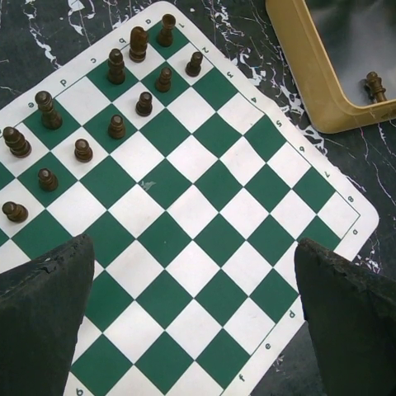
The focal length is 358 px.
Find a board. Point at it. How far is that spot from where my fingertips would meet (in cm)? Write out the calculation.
Where the fingertips would meet: pixel (193, 244), depth: about 14.9 cm
Board: pixel (219, 206), depth: about 34.3 cm
Ahead = object depth - fingertip depth = 34.3 - 14.9 = 19.4 cm
Right of the fingertips: about 2.2 cm
Down from the fingertips: about -1.3 cm
Distance = sqrt(ahead^2 + right^2 + down^2) = sqrt(19.4^2 + 2.2^2 + (-1.3)^2) = 19.6 cm
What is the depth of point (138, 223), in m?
0.321
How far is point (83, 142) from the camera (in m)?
0.301
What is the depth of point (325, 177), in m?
0.377
